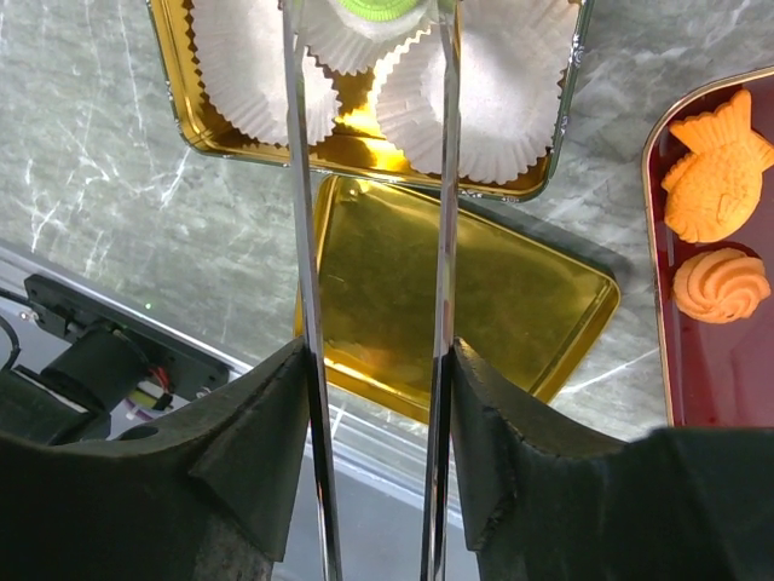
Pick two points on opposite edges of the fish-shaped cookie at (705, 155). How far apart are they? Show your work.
Actual size ≈ 5.2 cm
Edges: (688, 117), (739, 226)
Size in pixels = √((739 - 688)² + (226 - 117)²) = 120 px
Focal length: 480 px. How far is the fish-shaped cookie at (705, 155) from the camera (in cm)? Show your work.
Distance = focal length × actual size / size in pixels = 480 × 5.2 / 120 = 20.8 cm
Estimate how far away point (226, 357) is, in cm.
40.9
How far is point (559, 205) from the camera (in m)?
0.243
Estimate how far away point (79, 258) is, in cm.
39.2
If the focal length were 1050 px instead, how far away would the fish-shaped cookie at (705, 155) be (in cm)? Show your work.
Distance = focal length × actual size / size in pixels = 1050 × 5.2 / 120 = 45.5 cm
